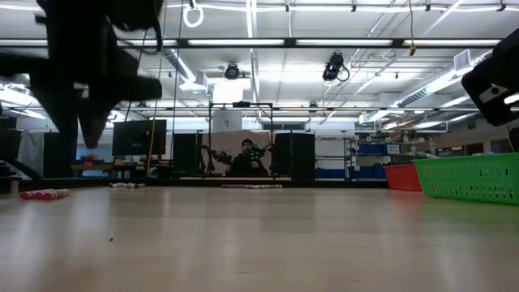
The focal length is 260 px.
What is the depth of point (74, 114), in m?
0.340
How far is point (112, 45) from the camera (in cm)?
32.4
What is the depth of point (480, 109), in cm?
24.6
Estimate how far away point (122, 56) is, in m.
0.343
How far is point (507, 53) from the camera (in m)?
0.171
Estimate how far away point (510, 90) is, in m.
0.227
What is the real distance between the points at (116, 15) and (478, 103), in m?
0.359
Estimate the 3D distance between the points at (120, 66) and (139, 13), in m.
0.116
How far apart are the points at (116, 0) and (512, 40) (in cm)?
32.2
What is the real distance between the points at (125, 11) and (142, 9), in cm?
1.7
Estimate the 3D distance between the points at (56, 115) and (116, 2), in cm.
16.6
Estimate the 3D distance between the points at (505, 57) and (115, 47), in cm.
37.7
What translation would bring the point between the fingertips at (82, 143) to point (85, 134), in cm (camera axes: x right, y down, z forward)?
1.8, -1.2, -2.1
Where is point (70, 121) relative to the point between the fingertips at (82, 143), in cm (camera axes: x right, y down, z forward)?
-1.1, -2.9, -0.5
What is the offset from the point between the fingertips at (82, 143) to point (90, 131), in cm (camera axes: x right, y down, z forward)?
2.5, -1.4, -2.2
